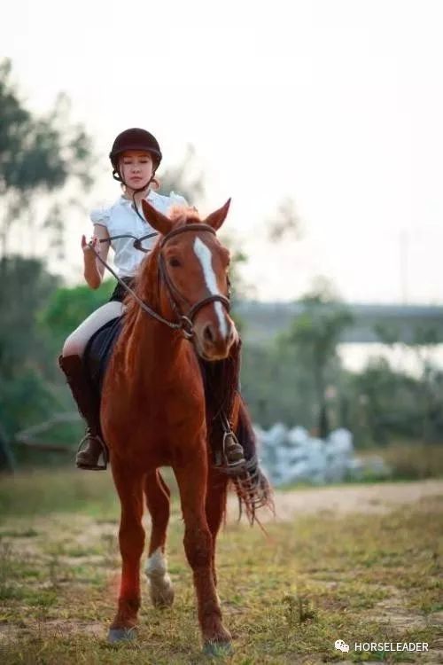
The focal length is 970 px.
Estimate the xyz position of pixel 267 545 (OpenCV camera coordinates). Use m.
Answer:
(0.50, 2.34, 10.62)

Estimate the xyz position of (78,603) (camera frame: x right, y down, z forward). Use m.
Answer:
(-1.05, 1.98, 7.07)

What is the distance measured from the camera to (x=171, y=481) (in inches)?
809

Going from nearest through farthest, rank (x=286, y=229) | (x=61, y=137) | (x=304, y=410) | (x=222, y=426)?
1. (x=222, y=426)
2. (x=61, y=137)
3. (x=286, y=229)
4. (x=304, y=410)

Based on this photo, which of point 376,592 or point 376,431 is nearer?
point 376,592

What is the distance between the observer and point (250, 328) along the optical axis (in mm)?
42188

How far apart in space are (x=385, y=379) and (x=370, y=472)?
14.2 m

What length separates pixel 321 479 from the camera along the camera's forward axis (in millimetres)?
24625

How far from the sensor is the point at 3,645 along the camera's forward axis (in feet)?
17.7

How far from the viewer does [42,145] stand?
1148 inches

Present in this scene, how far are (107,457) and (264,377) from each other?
35.9m

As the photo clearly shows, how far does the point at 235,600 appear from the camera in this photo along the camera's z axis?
7.03 meters

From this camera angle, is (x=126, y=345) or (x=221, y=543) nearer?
(x=126, y=345)

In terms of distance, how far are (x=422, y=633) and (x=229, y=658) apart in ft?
4.39

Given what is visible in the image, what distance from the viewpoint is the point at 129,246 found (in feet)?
21.0

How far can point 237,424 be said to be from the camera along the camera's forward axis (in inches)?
284

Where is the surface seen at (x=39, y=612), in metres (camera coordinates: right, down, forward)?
(-1.26, 1.94, 6.69)

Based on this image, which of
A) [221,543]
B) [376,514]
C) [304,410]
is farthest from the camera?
[304,410]

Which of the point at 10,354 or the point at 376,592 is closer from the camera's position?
the point at 376,592

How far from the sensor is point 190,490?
18.2ft

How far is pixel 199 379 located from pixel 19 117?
23899mm

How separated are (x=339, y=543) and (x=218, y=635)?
539cm

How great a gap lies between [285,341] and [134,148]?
1216 inches
